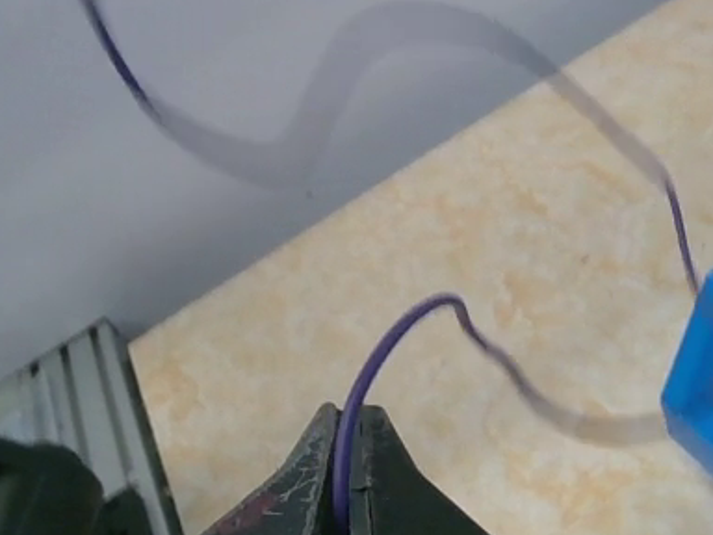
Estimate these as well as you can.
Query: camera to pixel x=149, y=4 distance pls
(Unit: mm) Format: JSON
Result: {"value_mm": 607}
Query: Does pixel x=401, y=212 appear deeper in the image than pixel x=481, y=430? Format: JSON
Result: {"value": true}
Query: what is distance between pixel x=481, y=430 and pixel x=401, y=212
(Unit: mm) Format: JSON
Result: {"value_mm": 235}
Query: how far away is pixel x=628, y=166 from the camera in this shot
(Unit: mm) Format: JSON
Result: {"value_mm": 583}
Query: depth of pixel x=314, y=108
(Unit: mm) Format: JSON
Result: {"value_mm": 696}
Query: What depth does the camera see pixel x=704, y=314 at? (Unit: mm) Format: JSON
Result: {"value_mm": 342}
